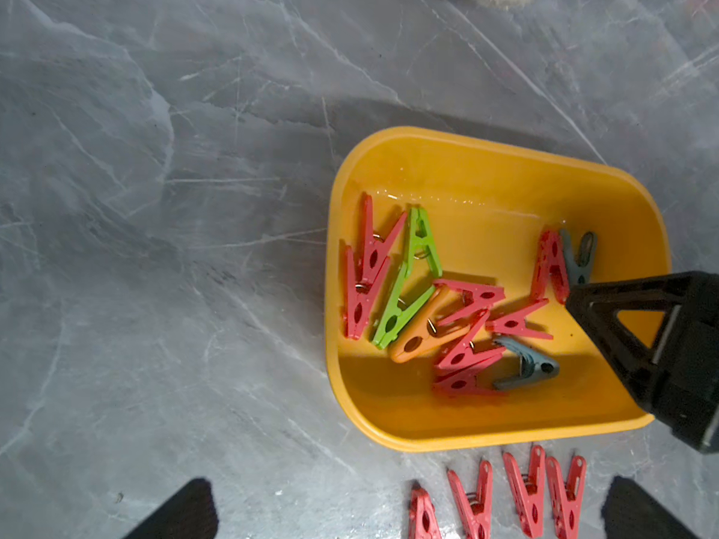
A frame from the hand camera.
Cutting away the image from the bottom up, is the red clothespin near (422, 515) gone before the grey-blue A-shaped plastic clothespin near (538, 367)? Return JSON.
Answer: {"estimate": "yes"}
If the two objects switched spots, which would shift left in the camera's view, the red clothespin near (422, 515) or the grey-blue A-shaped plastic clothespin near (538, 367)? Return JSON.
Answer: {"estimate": "the grey-blue A-shaped plastic clothespin"}
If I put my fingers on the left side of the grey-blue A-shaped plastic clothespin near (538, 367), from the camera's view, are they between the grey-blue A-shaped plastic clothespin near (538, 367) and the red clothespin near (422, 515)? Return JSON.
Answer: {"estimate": "yes"}
